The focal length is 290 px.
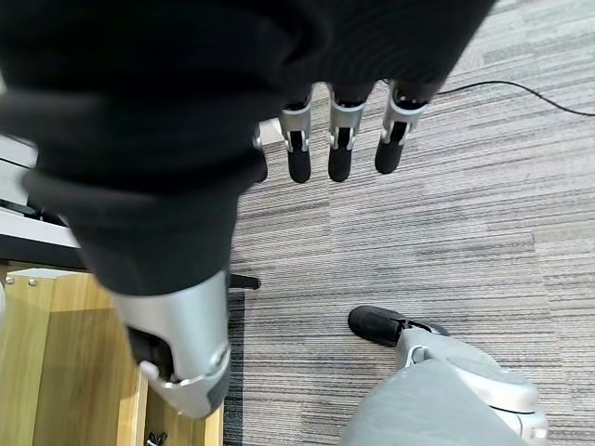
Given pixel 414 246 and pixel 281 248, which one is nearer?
pixel 414 246

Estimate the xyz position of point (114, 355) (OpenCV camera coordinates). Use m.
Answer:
(-0.247, 0.173, 0.435)

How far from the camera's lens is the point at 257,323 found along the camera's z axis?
0.67 meters

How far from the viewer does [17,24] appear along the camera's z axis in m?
0.03

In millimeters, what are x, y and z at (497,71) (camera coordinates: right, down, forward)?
(440, -342, 599)

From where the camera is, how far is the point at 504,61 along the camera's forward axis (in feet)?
1.96

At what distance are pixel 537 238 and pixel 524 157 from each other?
6.08 inches

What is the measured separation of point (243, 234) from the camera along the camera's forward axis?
2.421 feet

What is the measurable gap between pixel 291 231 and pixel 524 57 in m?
0.59

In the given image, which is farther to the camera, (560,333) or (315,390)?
(315,390)

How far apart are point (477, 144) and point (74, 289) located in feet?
2.55

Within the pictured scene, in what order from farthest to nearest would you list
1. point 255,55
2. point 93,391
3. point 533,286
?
point 533,286 → point 93,391 → point 255,55

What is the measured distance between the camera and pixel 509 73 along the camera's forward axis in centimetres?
58.8

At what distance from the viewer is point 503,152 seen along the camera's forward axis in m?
0.56

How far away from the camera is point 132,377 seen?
415 mm

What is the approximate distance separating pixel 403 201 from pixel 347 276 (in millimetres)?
195

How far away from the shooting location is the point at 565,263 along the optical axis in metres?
0.49
